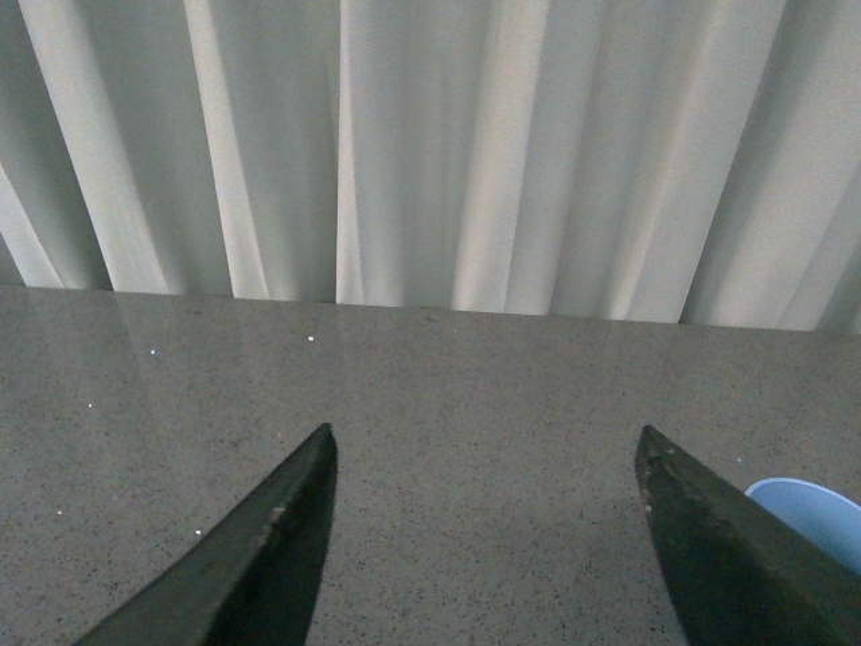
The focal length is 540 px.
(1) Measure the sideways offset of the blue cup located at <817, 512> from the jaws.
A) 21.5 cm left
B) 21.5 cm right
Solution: B
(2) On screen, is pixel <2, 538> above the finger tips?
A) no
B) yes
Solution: A
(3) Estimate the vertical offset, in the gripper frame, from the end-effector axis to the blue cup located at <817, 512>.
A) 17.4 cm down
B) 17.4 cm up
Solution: A
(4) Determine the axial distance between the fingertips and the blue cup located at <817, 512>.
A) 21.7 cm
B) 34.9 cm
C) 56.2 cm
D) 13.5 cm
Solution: D
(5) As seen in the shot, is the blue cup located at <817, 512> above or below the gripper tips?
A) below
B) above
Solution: A
